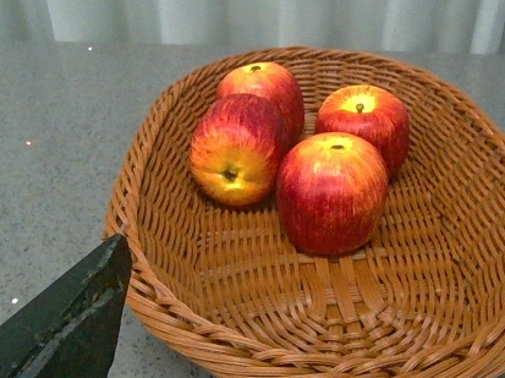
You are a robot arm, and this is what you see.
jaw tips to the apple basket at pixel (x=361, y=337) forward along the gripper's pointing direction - 9 cm
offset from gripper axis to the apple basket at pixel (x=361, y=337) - 3 cm right; 14 cm down
